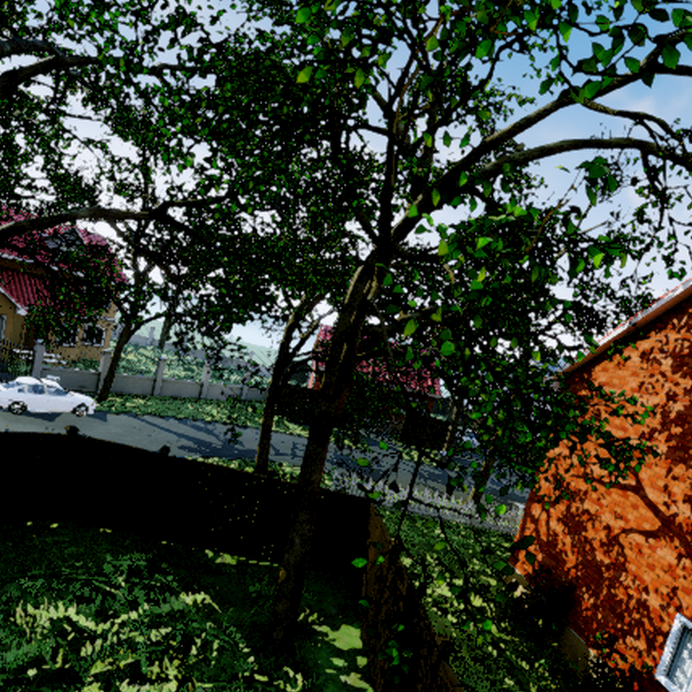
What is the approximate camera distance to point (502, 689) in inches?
407

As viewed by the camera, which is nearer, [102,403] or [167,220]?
[167,220]

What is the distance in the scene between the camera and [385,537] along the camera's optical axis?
11.5 meters

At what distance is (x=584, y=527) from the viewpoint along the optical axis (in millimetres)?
13290

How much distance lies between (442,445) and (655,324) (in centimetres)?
2576

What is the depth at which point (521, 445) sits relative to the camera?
29.4 feet

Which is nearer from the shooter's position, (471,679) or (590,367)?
(471,679)

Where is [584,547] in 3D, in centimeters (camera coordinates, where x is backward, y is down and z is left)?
(-1306, 524, -612)

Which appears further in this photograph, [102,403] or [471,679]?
[102,403]

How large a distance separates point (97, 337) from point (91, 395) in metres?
12.6

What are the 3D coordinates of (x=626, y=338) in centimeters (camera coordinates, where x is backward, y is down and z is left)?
(-1392, -11, -735)

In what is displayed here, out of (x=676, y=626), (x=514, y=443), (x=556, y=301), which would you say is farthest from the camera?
(x=676, y=626)

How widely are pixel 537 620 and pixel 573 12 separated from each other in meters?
14.9

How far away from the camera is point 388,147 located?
16.8ft

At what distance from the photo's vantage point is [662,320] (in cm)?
1283

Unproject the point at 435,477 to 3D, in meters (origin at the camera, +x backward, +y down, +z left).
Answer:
(-29.98, 7.88, -5.24)

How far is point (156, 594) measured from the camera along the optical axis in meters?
11.1

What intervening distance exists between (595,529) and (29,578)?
13.2 m

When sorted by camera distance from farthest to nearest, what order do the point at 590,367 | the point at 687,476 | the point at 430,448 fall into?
the point at 430,448 > the point at 590,367 > the point at 687,476

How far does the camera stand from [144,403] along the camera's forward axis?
30.5 metres

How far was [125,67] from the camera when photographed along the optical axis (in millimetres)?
8507

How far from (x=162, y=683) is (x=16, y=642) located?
2.64 m

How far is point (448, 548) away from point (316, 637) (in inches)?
333
